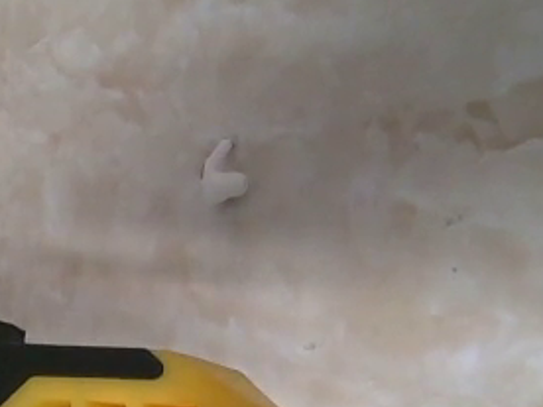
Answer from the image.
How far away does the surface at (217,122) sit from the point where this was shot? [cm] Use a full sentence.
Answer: The camera sees the surface at (217,122) at a depth of 40.0 cm.
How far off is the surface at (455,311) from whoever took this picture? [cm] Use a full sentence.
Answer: The camera sees the surface at (455,311) at a depth of 32.1 cm.
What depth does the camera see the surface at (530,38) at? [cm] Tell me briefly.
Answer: The depth of the surface at (530,38) is 32.2 cm.
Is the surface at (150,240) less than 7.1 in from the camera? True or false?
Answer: false
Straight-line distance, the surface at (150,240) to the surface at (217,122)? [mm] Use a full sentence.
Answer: The direct distance between the surface at (150,240) and the surface at (217,122) works out to 72 mm.
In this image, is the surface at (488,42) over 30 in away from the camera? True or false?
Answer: false
